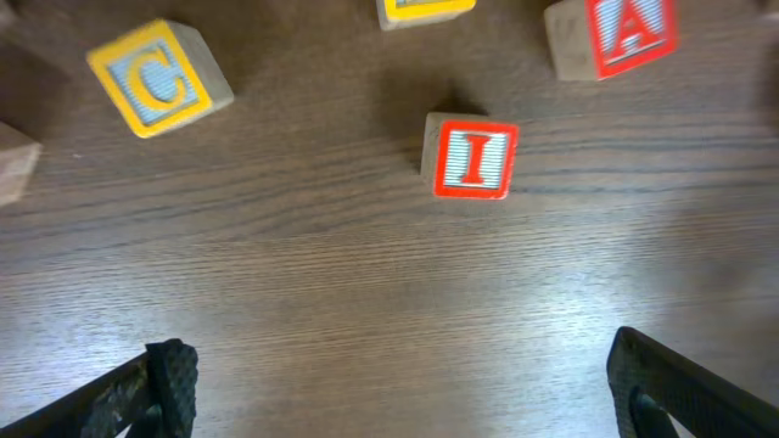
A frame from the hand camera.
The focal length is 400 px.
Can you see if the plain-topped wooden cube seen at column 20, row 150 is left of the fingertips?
Yep.
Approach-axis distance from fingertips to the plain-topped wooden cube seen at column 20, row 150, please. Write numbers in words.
Eight centimetres.
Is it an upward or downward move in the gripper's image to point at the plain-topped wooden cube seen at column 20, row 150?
Up.
